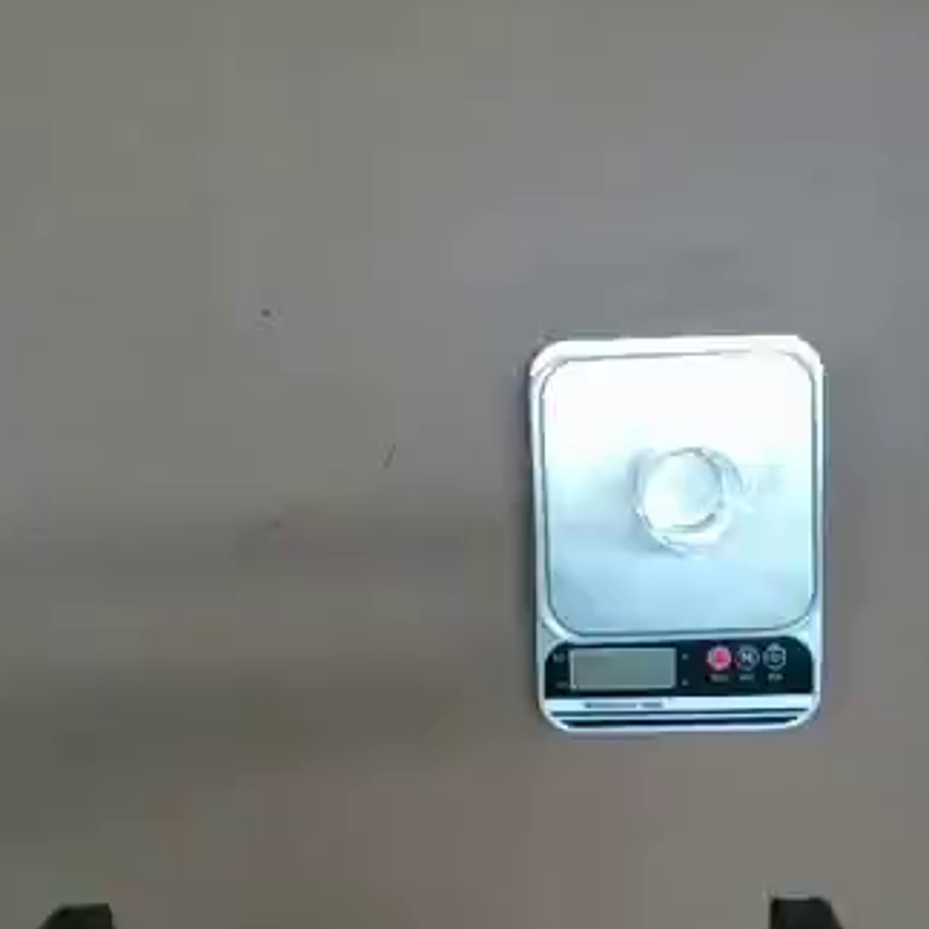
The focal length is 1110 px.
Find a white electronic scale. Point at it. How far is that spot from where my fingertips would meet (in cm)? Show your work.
Where the fingertips would meet: pixel (453, 907), depth: about 15.6 cm
White electronic scale: pixel (632, 589), depth: about 56.1 cm
Forward = object depth - fingertip depth = 56.1 - 15.6 = 40.5 cm
Right of the fingertips: about 6.8 cm
Down from the fingertips: about -1.9 cm
Distance = sqrt(forward^2 + right^2 + down^2) = sqrt(40.5^2 + 6.8^2 + (-1.9)^2) = 41.1 cm
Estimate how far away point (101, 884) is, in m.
0.615
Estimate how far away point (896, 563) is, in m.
0.583
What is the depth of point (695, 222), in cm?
56.8
